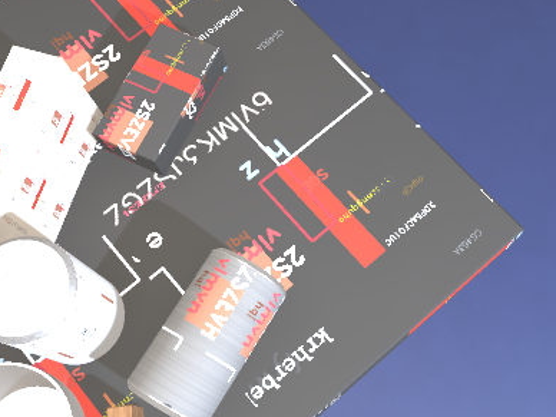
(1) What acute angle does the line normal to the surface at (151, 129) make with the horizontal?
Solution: 90°
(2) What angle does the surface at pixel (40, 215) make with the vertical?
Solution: 0°
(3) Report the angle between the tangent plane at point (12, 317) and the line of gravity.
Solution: 90°
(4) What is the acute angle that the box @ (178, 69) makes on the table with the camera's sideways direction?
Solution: 63°
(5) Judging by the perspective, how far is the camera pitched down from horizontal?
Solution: 69°
